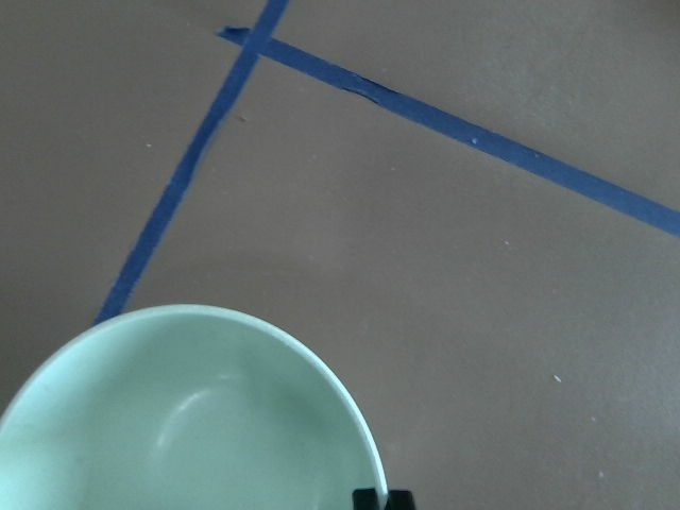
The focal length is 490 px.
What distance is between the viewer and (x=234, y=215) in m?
0.224

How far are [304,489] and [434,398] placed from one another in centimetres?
6.4

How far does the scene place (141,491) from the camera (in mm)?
195

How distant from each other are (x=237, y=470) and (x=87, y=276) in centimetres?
10.9

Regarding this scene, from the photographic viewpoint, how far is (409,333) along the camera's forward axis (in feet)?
0.694

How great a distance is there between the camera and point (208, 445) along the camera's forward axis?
20.2 centimetres

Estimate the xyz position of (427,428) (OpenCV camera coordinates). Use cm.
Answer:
(3.6, 7.3, 20.6)

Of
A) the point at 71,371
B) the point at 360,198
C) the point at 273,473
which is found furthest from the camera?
the point at 360,198

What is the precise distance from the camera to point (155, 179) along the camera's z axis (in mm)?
228

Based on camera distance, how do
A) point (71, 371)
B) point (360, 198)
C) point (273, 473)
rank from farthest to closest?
point (360, 198), point (273, 473), point (71, 371)

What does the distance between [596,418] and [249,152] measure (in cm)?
18.9

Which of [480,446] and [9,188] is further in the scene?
[9,188]

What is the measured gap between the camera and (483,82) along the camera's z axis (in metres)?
0.226

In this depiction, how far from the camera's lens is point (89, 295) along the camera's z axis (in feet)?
0.729

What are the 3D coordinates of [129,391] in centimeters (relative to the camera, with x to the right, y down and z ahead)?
(-8.0, 5.2, 18.6)

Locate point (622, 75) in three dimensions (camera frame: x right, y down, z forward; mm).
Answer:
(128, -81, 223)

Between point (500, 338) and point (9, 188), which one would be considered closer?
point (500, 338)

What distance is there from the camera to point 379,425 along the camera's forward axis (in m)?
0.207

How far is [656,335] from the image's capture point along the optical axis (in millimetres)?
206

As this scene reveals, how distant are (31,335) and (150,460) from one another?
8.2cm

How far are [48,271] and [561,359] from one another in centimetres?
23.1

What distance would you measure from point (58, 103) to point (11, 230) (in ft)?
0.212

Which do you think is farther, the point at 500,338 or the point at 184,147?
the point at 184,147
